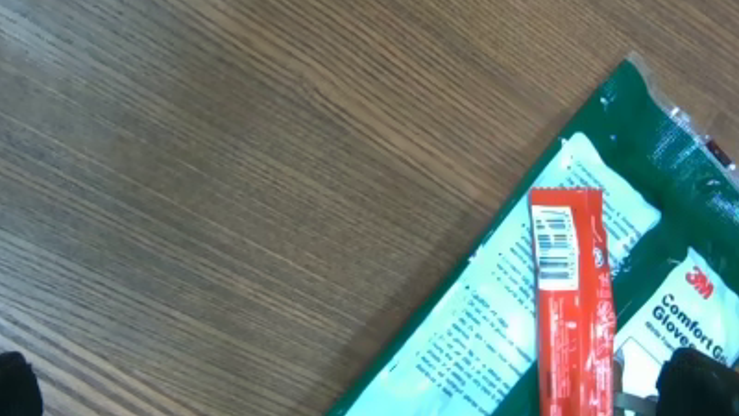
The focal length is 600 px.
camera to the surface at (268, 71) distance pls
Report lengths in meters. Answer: 0.224 meters
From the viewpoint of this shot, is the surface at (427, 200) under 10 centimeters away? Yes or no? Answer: No
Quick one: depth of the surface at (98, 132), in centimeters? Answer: 21.2 centimeters
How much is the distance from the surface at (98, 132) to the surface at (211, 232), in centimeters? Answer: 5.4 centimeters
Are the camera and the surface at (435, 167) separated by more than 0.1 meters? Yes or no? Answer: Yes
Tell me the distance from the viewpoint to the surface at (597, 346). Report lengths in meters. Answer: 0.236 meters
